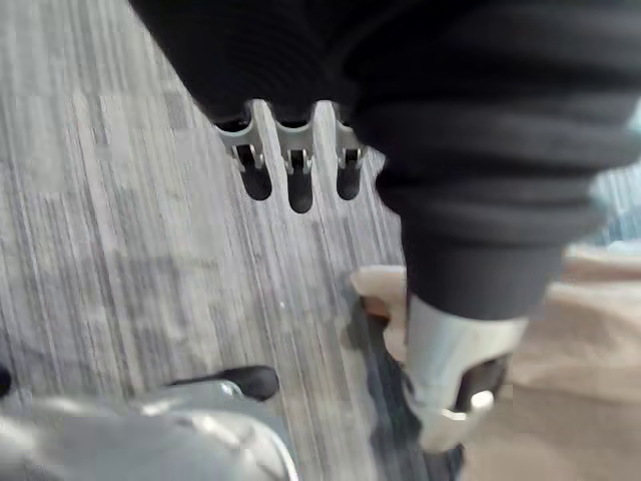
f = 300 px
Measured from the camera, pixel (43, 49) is 495 mm away.
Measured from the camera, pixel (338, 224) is 696 mm away.
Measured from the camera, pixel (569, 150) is 45 mm away.
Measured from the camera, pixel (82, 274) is 485 mm away.
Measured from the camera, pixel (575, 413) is 341 mm away.
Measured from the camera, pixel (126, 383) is 490 mm away.
